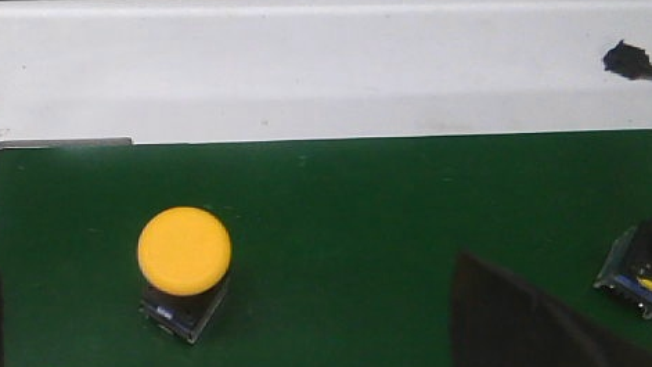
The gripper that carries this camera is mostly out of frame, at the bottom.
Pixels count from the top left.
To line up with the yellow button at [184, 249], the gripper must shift left.
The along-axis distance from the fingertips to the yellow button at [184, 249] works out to 6.3 in.
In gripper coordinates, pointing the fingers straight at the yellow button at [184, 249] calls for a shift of 0.6 in to the left and 2.6 in down.
